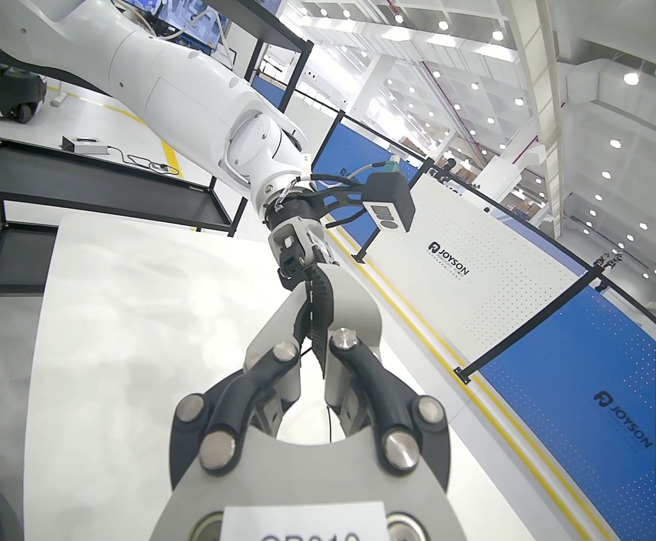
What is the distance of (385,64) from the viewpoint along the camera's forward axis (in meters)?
4.616

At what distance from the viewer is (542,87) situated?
3668 millimetres

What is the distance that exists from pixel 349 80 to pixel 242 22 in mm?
5296

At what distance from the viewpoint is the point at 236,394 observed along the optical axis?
70 mm

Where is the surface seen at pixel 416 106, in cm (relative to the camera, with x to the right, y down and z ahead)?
(220.6, -364.2, 520.6)

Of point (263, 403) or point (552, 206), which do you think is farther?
point (552, 206)

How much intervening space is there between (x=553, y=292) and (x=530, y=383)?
2.204 feet

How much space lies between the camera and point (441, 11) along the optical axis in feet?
12.169

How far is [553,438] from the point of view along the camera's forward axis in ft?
4.833

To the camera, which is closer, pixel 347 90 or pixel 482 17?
pixel 482 17

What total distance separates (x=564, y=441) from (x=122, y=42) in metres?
2.518

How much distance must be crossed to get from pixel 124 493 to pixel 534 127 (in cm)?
633.4

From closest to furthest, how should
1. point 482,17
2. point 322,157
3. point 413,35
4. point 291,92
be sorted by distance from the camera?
1. point 291,92
2. point 322,157
3. point 482,17
4. point 413,35

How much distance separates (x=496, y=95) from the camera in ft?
14.199

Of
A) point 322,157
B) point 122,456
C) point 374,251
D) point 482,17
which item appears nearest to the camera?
point 122,456

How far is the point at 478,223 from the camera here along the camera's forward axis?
135.5 cm

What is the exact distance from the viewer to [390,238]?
1.667 meters

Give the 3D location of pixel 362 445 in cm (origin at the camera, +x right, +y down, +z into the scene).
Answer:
(1.1, 4.3, 6.1)

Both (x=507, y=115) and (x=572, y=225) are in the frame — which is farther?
(x=572, y=225)

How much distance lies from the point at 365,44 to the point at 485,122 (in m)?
2.985

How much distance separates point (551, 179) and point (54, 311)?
22.975 ft

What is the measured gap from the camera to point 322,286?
11.4 centimetres

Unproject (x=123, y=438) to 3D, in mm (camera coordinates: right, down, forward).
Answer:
(-180, 155, 230)
